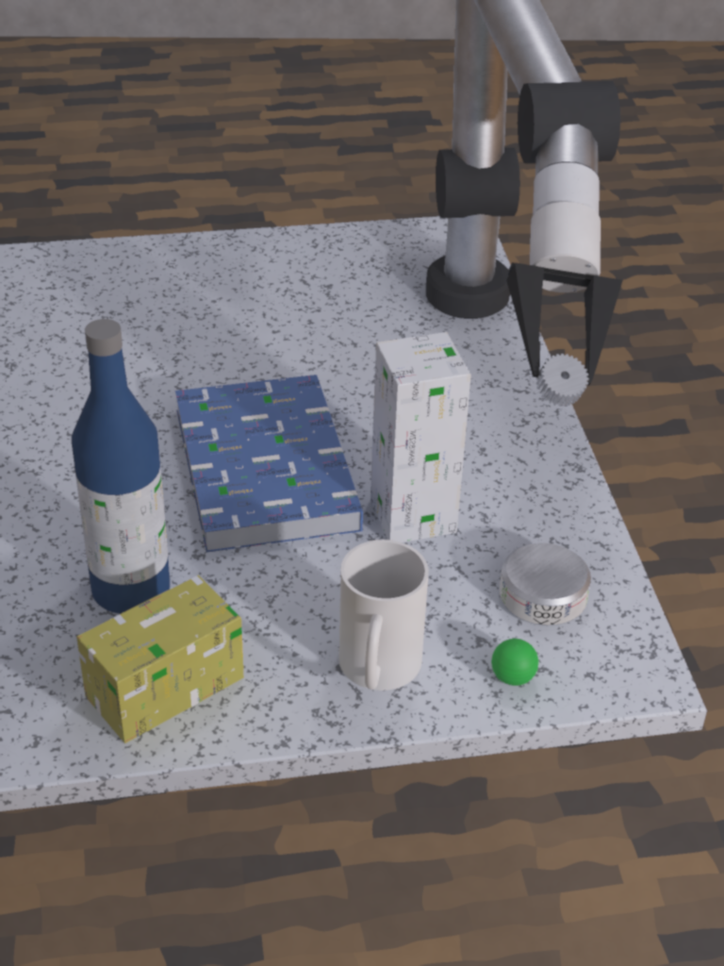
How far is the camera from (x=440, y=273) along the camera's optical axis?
1.798 metres

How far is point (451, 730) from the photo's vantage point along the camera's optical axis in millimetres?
1303

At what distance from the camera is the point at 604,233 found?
342.6 centimetres

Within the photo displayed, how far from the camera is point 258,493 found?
4.899 feet

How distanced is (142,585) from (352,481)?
0.253m

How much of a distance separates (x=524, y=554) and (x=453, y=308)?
450 mm

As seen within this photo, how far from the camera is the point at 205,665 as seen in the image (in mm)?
1296

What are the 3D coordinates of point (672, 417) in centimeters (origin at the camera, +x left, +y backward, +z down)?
(-61.1, -290.8, -12.9)

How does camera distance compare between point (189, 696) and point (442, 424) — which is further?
point (442, 424)

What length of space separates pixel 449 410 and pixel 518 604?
0.194 m

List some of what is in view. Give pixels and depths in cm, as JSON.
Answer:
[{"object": "ball", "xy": [515, 661], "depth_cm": 131.6}, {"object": "bottle", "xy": [119, 482], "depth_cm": 129.3}]

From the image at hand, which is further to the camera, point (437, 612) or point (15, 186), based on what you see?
point (15, 186)

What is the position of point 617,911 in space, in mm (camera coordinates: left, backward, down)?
(-355, -2059, 596)

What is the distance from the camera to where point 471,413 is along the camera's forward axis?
1.647 m

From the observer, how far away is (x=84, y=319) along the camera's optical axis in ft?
5.796

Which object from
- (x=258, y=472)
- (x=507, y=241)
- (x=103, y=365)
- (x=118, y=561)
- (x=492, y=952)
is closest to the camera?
(x=103, y=365)

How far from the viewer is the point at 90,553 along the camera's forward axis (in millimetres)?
1366

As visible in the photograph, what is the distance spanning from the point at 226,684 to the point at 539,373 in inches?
15.74
